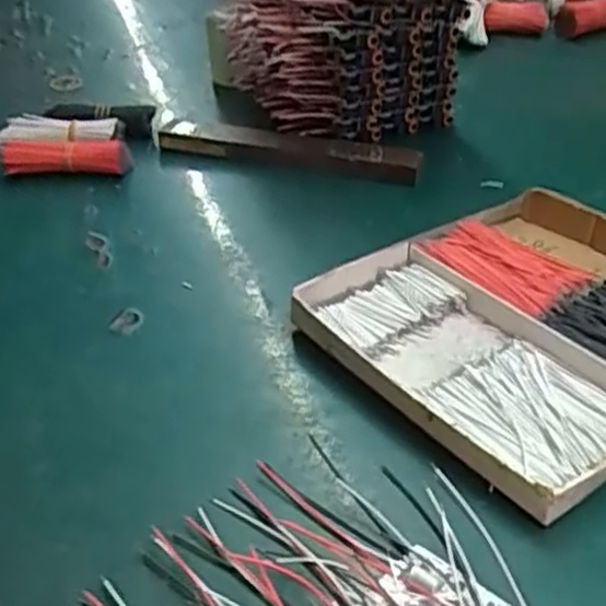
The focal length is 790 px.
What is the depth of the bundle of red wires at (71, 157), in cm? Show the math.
Opposite edges: (0, 157), (130, 157)
Physical size ≈ 10.1 cm
Size in pixels = 130 − 0 = 130 px
Distance = focal length × physical size ÷ size in pixels = 790 × 10.1 ÷ 130 = 61.4 cm
